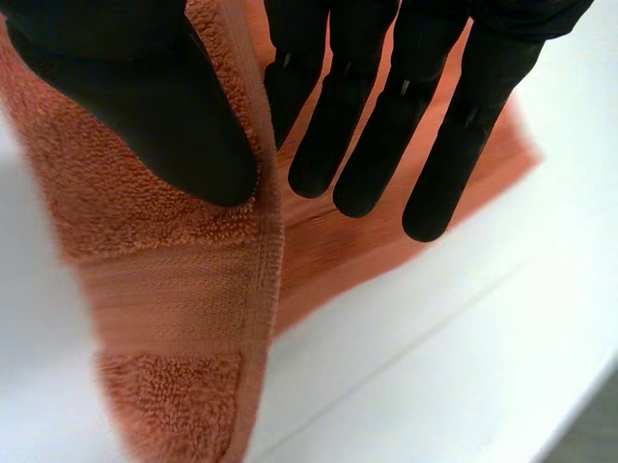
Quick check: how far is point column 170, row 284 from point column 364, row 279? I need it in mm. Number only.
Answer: 110
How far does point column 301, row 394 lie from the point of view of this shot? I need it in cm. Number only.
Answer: 20.9
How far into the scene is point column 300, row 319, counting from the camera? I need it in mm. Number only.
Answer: 207
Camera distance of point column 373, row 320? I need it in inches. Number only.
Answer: 8.7
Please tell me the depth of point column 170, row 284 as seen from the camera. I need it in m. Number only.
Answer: 0.151
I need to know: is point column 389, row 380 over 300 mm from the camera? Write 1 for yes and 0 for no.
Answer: 0
